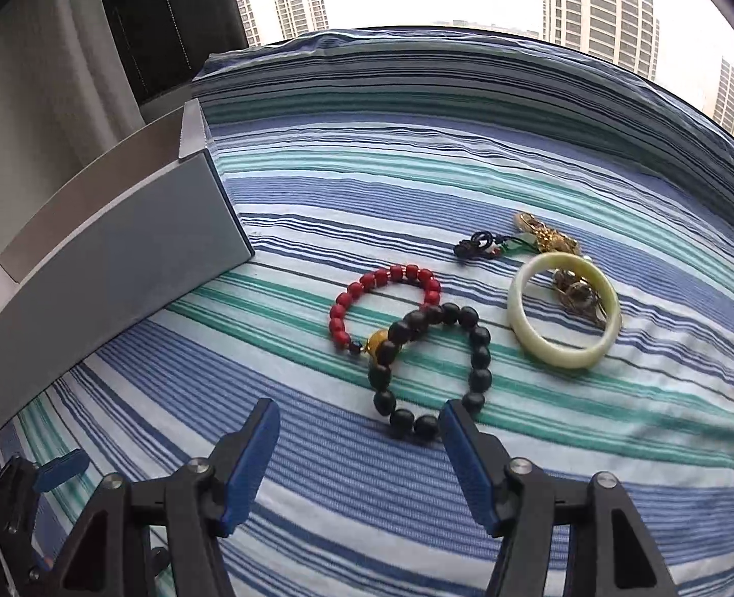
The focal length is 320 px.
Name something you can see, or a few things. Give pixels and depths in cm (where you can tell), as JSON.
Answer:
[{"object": "gold trinket", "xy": [547, 232], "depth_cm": 19.4}, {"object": "pale green bangle", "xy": [562, 314]}, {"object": "dark knotted cord charm", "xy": [475, 247]}, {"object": "red bead bracelet", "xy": [386, 301]}, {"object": "black bead bracelet", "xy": [432, 367]}]

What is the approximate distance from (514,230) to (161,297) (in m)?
0.28

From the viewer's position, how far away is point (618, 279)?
0.17 m

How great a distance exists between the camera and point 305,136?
0.35 m

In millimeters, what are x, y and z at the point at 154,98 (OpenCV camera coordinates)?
(-497, -488, 500)

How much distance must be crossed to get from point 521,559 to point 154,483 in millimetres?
96

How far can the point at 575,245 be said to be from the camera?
181 millimetres

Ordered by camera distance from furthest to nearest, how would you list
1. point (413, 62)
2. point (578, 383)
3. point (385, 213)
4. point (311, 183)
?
point (413, 62)
point (311, 183)
point (385, 213)
point (578, 383)

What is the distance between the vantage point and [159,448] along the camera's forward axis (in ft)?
0.47

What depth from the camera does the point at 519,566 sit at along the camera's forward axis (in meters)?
0.04

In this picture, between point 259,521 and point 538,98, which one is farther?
point 538,98

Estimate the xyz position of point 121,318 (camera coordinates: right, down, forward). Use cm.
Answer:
(-19.9, 1.2, 19.7)

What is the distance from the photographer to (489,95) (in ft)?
1.07

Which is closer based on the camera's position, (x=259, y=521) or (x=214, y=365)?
(x=259, y=521)

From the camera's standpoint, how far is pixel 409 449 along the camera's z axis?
13.3 centimetres

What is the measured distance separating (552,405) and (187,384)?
0.21 m

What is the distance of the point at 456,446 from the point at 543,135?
405 mm

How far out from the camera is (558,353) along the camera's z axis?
0.461 ft
